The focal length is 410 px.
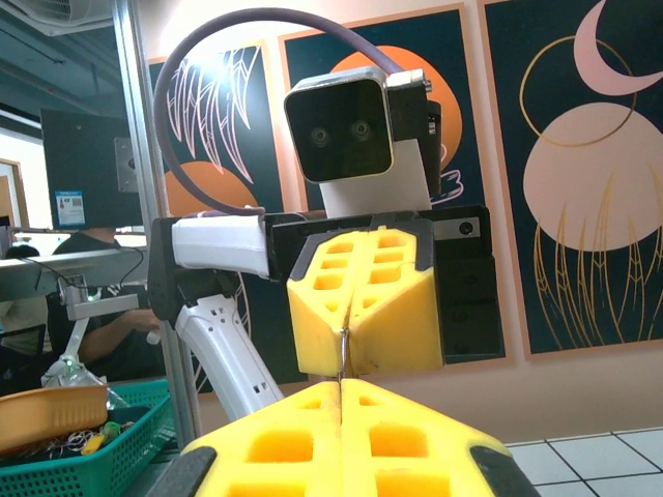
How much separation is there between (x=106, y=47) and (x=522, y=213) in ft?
14.423

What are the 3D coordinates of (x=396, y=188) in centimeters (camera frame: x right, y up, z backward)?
(3.8, 3.8, -24.2)

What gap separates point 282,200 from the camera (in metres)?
0.730

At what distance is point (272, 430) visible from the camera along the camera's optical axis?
0.232 feet

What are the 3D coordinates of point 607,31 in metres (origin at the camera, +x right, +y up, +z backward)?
(0.462, 0.370, -0.677)

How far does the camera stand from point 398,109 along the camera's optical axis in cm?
17.5

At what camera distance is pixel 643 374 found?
0.688 metres

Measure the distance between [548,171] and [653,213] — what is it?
188mm

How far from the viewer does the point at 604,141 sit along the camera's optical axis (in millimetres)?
687

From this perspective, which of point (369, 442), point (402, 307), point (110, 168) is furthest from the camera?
point (110, 168)

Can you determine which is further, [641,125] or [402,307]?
[641,125]

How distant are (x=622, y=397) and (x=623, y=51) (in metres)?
0.582

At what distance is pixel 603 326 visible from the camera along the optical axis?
27.41 inches

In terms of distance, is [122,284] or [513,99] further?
[122,284]

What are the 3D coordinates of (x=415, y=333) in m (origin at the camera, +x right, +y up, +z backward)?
(0.026, -0.025, -0.126)

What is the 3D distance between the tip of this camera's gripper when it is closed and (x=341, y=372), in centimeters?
2.0

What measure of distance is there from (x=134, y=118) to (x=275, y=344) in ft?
1.545

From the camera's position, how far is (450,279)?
0.615 feet

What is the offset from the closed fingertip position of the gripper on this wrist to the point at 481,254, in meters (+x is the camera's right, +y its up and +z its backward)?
(0.067, 0.034, -0.094)

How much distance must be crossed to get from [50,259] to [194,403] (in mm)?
365

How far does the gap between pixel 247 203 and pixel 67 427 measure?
0.452 metres

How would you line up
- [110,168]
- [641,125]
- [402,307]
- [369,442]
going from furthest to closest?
1. [110,168]
2. [641,125]
3. [402,307]
4. [369,442]

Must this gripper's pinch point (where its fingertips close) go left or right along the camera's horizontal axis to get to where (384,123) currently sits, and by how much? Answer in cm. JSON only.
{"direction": "right", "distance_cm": 2.1}

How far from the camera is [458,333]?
184mm

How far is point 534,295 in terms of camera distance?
2.309 ft

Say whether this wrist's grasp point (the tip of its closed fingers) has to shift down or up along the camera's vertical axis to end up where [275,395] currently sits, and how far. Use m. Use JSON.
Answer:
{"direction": "down", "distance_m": 0.116}

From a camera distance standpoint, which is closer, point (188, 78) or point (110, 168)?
point (188, 78)
